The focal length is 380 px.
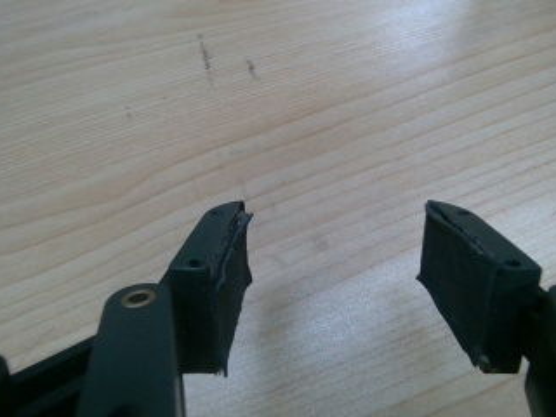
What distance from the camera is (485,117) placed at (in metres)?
0.16

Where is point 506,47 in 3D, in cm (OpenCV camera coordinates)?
(10.9, -7.7, 17.4)

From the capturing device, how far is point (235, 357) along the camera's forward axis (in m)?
0.12

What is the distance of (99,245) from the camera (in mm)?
152

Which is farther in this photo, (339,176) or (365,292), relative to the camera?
(339,176)

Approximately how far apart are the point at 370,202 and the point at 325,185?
0.76 inches

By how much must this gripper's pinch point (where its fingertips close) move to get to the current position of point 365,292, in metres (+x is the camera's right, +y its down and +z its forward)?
(0.015, 0.021, 0.015)

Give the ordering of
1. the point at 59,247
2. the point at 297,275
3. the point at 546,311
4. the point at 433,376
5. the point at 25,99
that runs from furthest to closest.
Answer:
the point at 25,99, the point at 59,247, the point at 297,275, the point at 433,376, the point at 546,311

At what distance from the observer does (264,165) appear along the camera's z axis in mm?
160

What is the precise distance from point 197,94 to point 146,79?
32mm

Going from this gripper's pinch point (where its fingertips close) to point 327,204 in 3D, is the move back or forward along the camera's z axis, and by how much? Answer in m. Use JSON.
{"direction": "forward", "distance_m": 0.034}

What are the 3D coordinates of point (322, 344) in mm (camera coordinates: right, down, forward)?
(15, 44, 122)

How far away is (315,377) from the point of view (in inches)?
4.62

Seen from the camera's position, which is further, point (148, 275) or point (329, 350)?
point (148, 275)

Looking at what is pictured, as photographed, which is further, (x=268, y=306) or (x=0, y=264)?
(x=0, y=264)

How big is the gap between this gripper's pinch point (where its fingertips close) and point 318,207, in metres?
0.03

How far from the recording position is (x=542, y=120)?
0.15m

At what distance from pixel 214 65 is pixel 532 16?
0.532 feet

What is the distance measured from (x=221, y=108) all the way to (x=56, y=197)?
0.270 feet

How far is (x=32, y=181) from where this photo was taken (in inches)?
6.85

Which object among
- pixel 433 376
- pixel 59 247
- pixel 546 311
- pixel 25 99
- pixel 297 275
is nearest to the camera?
pixel 546 311

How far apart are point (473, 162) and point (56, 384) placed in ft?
0.49

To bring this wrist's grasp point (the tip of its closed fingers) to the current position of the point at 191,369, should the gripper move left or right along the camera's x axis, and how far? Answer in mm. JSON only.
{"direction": "left", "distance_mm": 32}

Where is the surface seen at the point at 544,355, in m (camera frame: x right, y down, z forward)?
(0.047, 0.026, 0.064)

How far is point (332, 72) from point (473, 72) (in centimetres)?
6.5

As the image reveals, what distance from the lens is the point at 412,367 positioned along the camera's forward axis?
4.52 inches

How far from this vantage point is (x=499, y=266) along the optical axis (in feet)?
0.22
